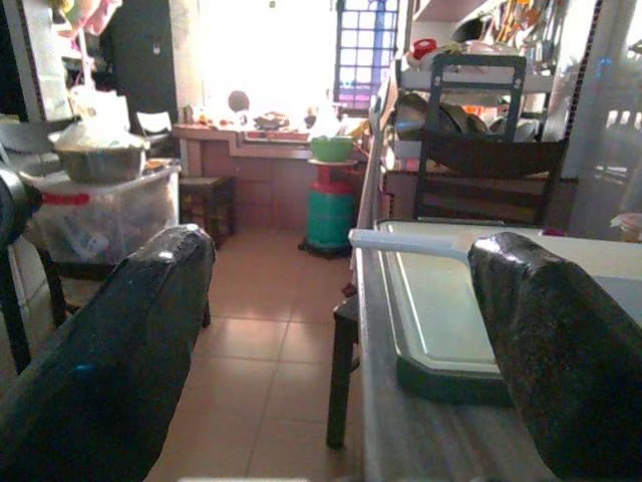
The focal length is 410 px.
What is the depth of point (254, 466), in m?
1.038
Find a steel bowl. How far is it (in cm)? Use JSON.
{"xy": [101, 166], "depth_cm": 115.4}
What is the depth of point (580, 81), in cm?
115.4
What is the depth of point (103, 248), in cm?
116.2
